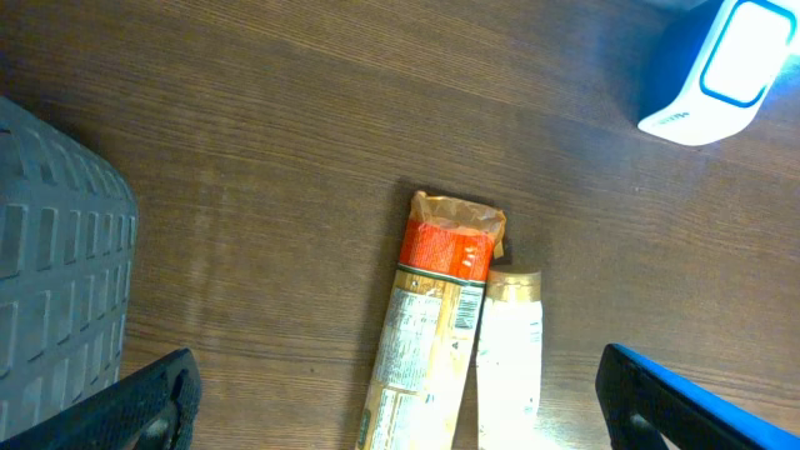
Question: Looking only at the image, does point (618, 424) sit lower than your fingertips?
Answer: yes

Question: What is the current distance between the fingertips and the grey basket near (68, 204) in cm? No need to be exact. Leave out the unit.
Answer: 19

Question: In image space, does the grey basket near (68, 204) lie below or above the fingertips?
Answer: above

